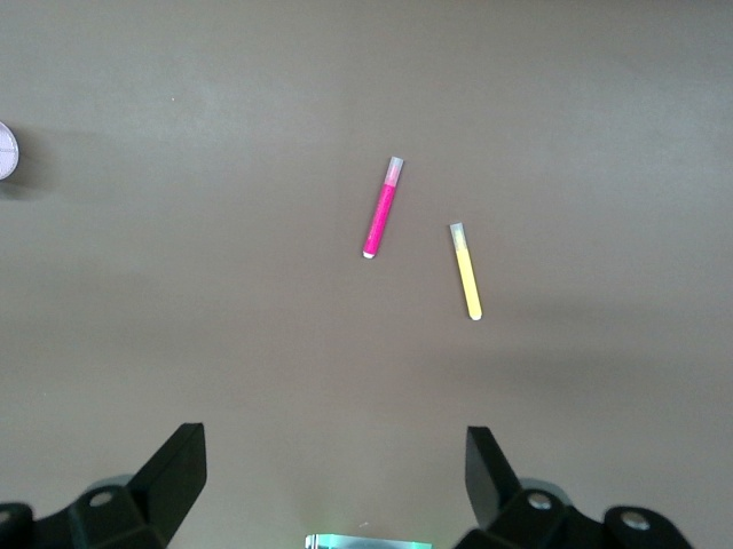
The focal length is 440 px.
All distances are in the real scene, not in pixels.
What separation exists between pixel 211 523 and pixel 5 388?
1.206ft

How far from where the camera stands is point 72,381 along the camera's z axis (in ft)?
2.11

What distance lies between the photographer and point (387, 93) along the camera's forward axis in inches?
21.67

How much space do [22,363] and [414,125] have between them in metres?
0.65

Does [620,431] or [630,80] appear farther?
[620,431]

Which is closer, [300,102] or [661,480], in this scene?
[300,102]

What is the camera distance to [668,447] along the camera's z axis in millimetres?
630

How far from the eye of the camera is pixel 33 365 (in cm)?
64.1

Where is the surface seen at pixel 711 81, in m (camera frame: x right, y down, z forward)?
(0.416, -0.237, 0.534)

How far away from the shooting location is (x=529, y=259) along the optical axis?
0.58 m

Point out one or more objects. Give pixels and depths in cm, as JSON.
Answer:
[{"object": "holder", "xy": [8, 151], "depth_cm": 55.8}, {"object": "magenta pen", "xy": [383, 206], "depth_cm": 57.1}]

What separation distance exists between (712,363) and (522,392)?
0.856 feet

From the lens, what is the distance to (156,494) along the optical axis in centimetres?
11.5

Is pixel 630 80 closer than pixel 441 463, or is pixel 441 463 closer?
pixel 630 80

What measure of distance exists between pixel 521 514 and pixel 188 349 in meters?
0.60

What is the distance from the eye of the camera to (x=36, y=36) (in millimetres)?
552

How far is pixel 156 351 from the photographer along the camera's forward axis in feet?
2.07

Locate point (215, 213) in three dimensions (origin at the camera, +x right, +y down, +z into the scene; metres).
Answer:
(-0.204, -0.084, 0.588)
